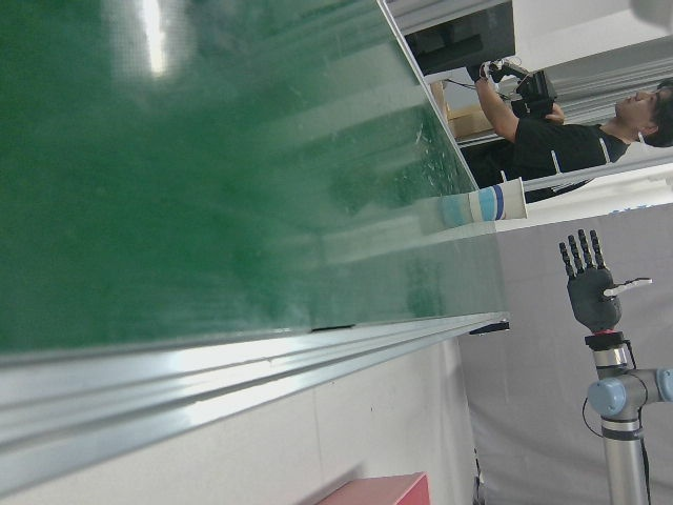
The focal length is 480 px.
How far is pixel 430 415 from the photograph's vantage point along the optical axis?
114.5cm

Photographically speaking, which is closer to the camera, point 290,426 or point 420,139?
point 420,139

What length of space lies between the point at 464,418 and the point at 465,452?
0.111m

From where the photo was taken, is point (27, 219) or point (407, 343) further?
point (407, 343)

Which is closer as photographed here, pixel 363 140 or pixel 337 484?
pixel 363 140

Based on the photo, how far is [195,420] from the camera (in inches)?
4.41

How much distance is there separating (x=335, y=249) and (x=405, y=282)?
0.114 m

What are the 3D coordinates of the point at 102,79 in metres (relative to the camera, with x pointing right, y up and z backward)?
(-0.049, 0.036, -0.102)

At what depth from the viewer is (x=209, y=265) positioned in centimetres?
12.3

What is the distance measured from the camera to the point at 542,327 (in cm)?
157.8

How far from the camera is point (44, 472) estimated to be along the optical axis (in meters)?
0.078

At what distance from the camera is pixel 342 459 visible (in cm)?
66.0

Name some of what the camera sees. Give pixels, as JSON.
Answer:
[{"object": "person", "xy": [557, 138]}]

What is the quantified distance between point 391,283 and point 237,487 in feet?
0.932

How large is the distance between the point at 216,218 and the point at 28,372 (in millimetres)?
60

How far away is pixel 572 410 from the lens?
152.5 cm

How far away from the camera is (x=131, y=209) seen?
0.102m

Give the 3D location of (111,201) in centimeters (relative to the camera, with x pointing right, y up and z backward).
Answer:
(-4.6, 1.0, -9.8)
